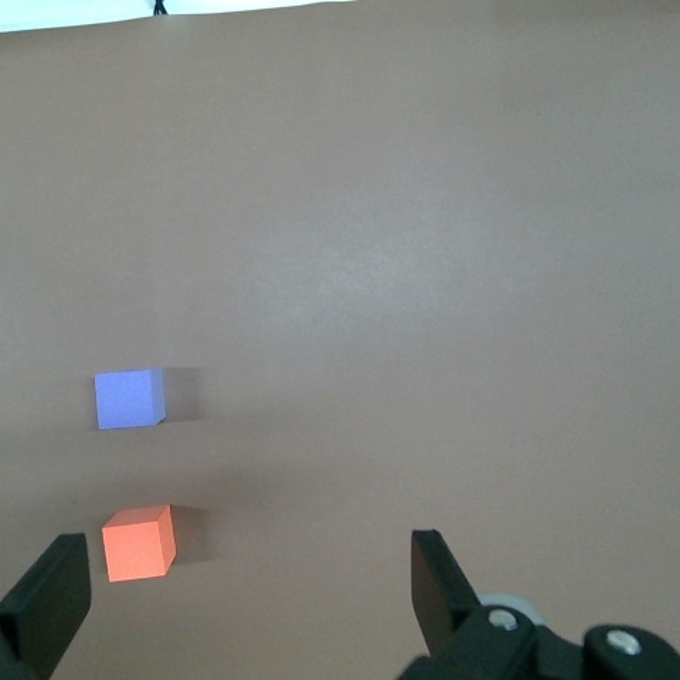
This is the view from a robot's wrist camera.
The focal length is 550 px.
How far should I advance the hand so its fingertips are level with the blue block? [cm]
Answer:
Close to 41.8 centimeters.
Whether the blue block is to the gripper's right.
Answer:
No
